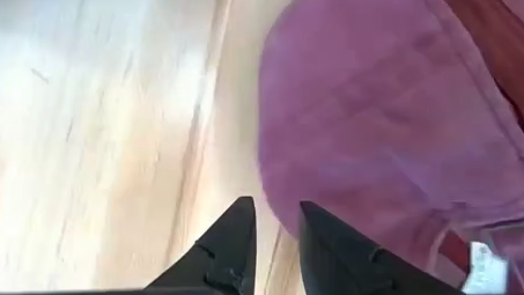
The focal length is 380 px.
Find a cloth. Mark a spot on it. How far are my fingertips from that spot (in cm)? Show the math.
Where the fingertips would meet: at (282, 216), depth ≈ 11.0 cm
Cloth: at (395, 141), depth ≈ 19.3 cm
Ahead = object depth - fingertip depth = 19.3 - 11.0 = 8.3 cm
Right of the fingertips ≈ 6.6 cm
Down from the fingertips ≈ -2.4 cm
Distance = √(ahead² + right² + down²) = √(8.3² + 6.6² + (-2.4)²) = 10.9 cm
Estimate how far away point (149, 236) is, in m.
0.175
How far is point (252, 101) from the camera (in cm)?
18.3
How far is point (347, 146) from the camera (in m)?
0.192
